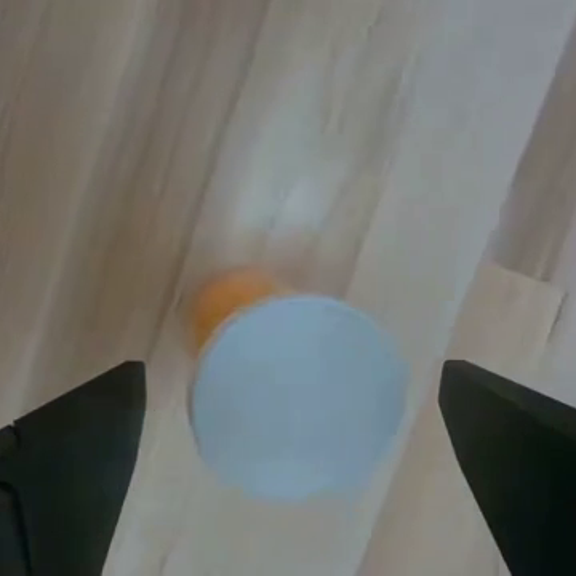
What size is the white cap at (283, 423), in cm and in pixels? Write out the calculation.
True span: about 4.3 cm
Opposite edges: (250, 491), (343, 304)
Apparent span = sqrt((343 - 250)^2 + (491 - 304)^2) = 209 px
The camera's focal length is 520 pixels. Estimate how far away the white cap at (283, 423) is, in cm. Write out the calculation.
Depth = focal length * true span / apparent span = 520 * 4.3 / 209 = 10.7 cm
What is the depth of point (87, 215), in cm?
15.4
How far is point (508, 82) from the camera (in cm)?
17.1
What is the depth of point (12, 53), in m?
0.143
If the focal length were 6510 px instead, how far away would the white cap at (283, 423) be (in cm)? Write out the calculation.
Depth = focal length * true span / apparent span = 6510 * 4.3 / 209 = 133.9 cm
